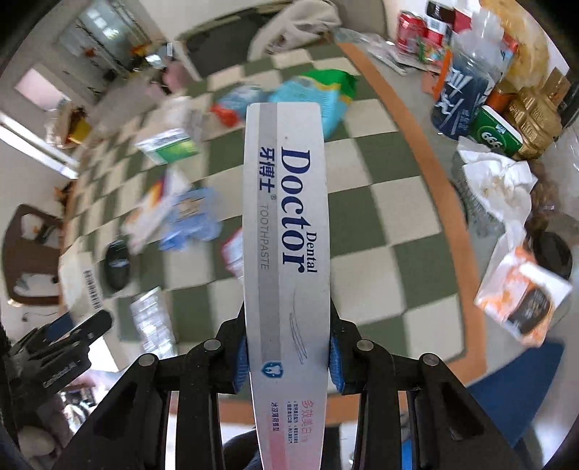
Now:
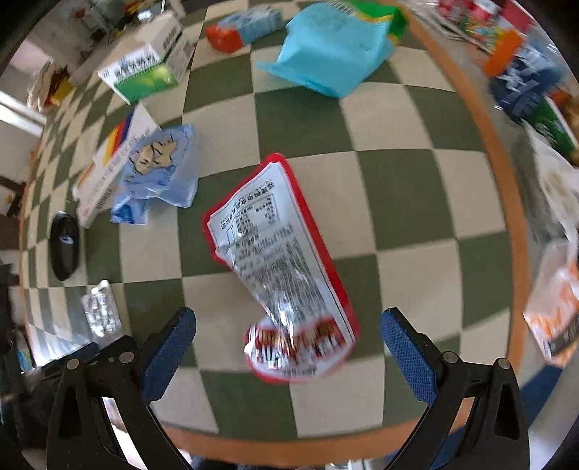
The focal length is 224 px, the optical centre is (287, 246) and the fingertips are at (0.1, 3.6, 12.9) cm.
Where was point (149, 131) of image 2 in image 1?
[184, 190]
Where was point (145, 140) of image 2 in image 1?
[182, 196]
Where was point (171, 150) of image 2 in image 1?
[200, 203]
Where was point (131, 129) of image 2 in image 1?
[171, 187]
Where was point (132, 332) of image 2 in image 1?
[174, 325]
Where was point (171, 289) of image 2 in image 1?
[203, 291]
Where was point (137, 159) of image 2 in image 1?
[177, 209]
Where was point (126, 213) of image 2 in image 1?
[170, 244]
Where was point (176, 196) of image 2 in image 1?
[206, 232]
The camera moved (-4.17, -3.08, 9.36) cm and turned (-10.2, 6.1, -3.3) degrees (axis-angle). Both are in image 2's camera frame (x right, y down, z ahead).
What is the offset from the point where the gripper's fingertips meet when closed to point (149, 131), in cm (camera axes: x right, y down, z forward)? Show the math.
Match in image 1: (184, 190)
Lens distortion: too large to triangulate
Depth by eye ≈ 17.0 cm
Right of the camera ≈ -13.8 cm
Down from the camera ≈ -11.5 cm
From the fingertips = (right, down, depth) − fingertips = (-13.8, -11.5, 17.0) − (0.1, 3.6, 12.9) = (-13.9, -15.1, 4.1) cm
Would closing now pinch that exact spot? no
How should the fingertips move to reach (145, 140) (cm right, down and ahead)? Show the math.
Match in image 1: (182, 196)
Lens distortion: too large to triangulate
Depth by eye ≈ 15.3 cm
Right of the camera ≈ -12.6 cm
Down from the camera ≈ -9.5 cm
From the fingertips = (right, down, depth) − fingertips = (-12.6, -9.5, 15.3) − (0.1, 3.6, 12.9) = (-12.7, -13.1, 2.4) cm
Would closing now pinch that exact spot? no
